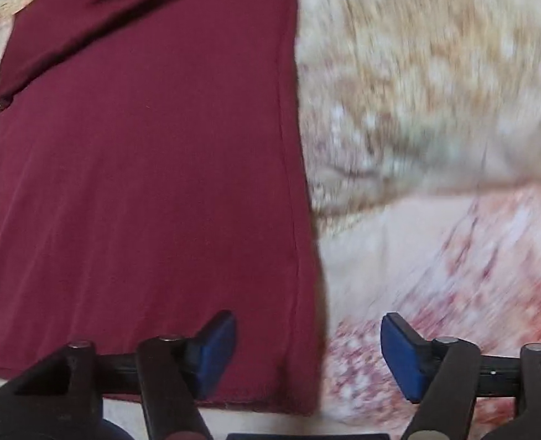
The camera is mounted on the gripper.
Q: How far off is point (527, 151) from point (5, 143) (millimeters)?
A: 499 mm
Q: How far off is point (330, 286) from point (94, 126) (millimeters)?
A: 245 mm
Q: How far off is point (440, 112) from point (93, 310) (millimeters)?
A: 266 mm
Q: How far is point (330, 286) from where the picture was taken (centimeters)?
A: 22.3 cm
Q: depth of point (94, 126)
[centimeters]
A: 33.0 cm
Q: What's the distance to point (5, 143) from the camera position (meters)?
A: 0.402 m
